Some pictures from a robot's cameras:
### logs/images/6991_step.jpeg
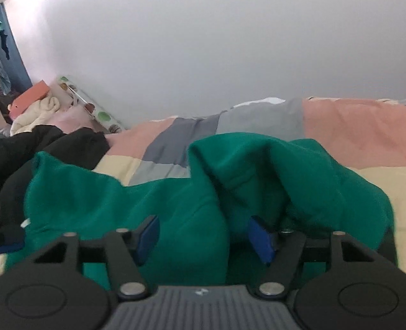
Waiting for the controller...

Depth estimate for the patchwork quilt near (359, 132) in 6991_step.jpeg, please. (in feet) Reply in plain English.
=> The camera sees the patchwork quilt near (359, 132) in 6991_step.jpeg at a depth of 1.0 ft.
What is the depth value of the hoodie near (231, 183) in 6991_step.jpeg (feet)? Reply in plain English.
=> Measured from the camera, the hoodie near (231, 183) in 6991_step.jpeg is 0.5 ft away.
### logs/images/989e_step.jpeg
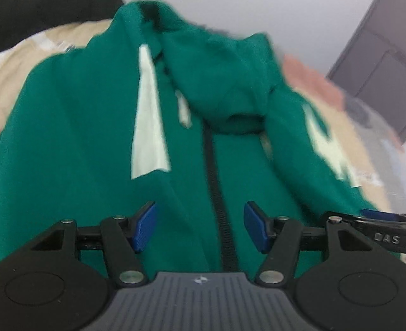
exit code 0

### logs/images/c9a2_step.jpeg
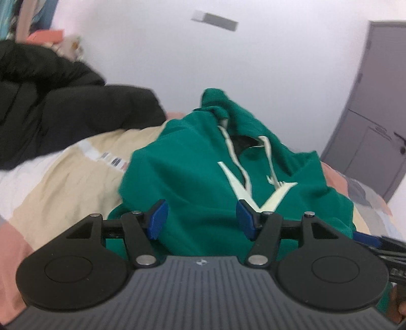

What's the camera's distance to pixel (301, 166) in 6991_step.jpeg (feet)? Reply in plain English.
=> From where the picture was taken, pixel (301, 166) in 6991_step.jpeg is about 0.5 ft away.
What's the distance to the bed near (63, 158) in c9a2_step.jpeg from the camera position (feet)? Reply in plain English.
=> The bed near (63, 158) in c9a2_step.jpeg appears at a camera distance of 0.8 ft.
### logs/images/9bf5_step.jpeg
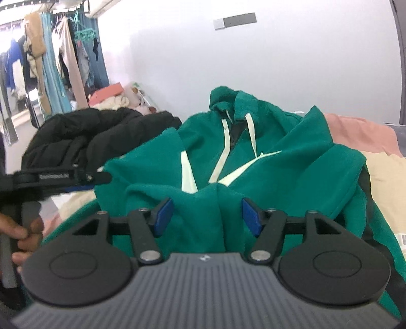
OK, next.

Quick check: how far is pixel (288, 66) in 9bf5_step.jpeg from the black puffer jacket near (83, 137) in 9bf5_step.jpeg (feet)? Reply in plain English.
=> Between pixel (288, 66) in 9bf5_step.jpeg and the black puffer jacket near (83, 137) in 9bf5_step.jpeg, the distance is 4.6 ft.
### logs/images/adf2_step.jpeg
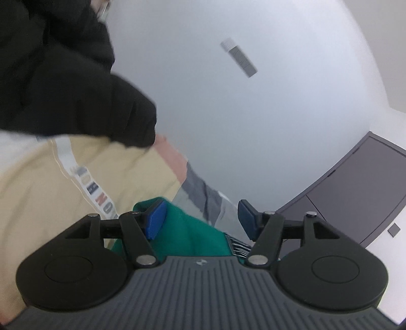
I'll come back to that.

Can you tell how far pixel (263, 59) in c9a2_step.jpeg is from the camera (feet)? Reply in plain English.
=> The estimated depth of pixel (263, 59) in c9a2_step.jpeg from the camera is 4.3 ft.
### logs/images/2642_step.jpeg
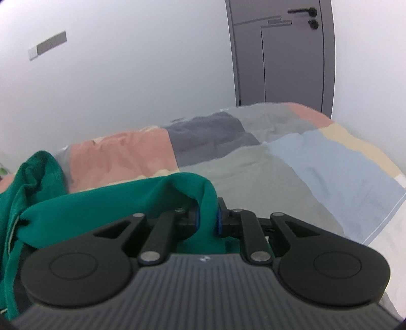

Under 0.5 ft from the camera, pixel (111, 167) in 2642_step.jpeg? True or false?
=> false
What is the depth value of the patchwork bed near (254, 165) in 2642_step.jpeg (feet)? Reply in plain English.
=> The patchwork bed near (254, 165) in 2642_step.jpeg lies at roughly 0.9 ft from the camera.
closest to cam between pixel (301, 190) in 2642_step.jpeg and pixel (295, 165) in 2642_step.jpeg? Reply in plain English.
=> Of pixel (301, 190) in 2642_step.jpeg and pixel (295, 165) in 2642_step.jpeg, the one in front from the camera's view is pixel (301, 190) in 2642_step.jpeg.
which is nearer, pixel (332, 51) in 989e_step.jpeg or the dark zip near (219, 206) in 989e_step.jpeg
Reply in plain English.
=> Pixel (332, 51) in 989e_step.jpeg and the dark zip near (219, 206) in 989e_step.jpeg differ in depth, and the closer of them is the dark zip near (219, 206) in 989e_step.jpeg.
